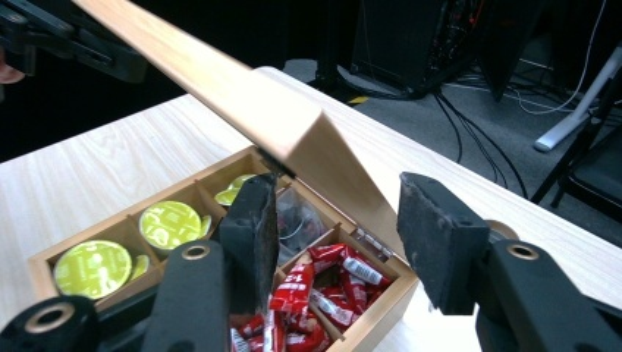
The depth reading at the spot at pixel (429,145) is 1.5 metres.
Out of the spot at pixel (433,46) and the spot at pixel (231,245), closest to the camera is the spot at pixel (231,245).
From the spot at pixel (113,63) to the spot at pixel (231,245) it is 0.2 metres.
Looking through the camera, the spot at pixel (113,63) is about 0.2 metres away.
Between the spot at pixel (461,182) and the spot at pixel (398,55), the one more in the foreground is the spot at pixel (461,182).
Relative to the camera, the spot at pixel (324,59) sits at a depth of 1.6 metres.
